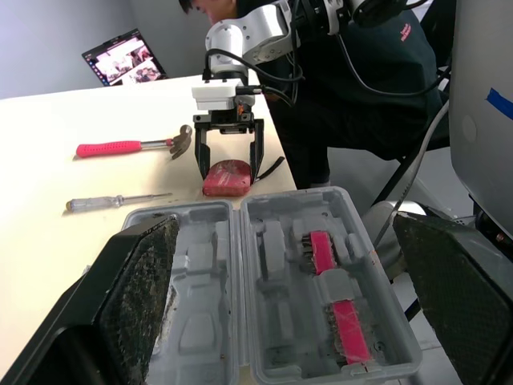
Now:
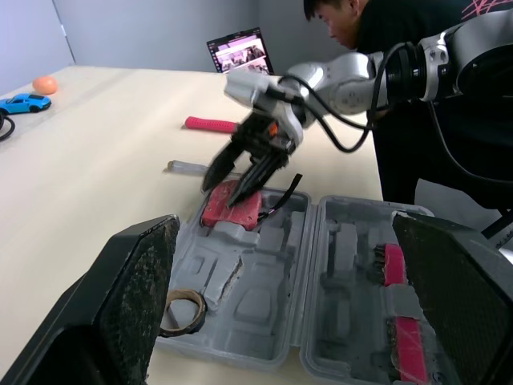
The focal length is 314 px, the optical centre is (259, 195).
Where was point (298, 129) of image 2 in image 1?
moved
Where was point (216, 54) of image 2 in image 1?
[96, 65]
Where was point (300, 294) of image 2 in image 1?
[240, 309]
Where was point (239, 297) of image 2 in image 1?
[180, 331]
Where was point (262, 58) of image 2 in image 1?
[149, 60]
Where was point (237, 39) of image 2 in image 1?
[117, 45]
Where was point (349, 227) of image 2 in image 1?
[274, 224]
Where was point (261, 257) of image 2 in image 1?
[195, 279]
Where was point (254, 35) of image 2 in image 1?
[134, 38]
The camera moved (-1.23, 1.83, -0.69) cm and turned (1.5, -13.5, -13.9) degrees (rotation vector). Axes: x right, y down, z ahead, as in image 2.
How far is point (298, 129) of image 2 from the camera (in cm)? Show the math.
In image 1: it moved, so can't triangulate
Depth: about 31.5 cm
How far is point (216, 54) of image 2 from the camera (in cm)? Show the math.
In image 1: (96, 65)
Lens distortion: small
Corrected for the turn = (96, 65) rotated by (-1.5, 13.5, 13.9) degrees = (212, 60)
Disparity in y = 60 - 54 = 6 px, too small to triangulate
Depth: about 99.6 cm
